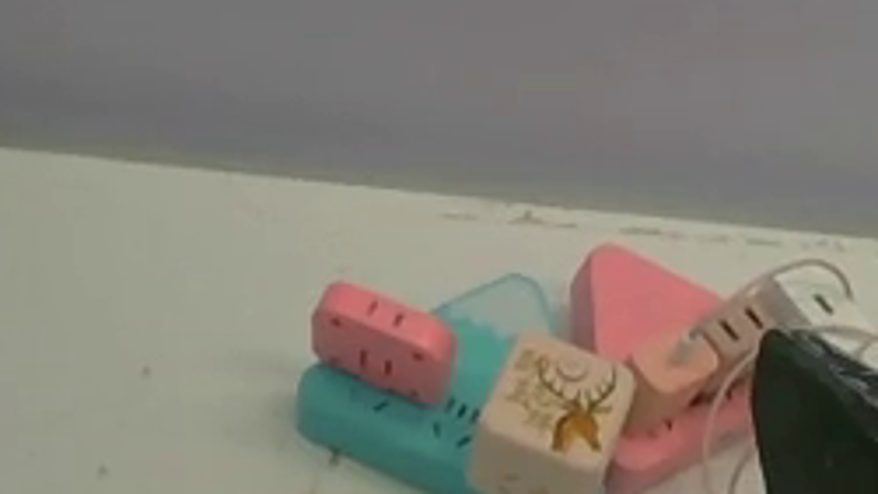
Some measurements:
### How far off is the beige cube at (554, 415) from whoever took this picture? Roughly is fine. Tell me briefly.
The beige cube at (554, 415) sits about 568 millimeters away.

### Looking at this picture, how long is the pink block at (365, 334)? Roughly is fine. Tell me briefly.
Probably 66 millimeters.

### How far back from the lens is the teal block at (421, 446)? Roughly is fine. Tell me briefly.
About 618 millimeters from the camera.

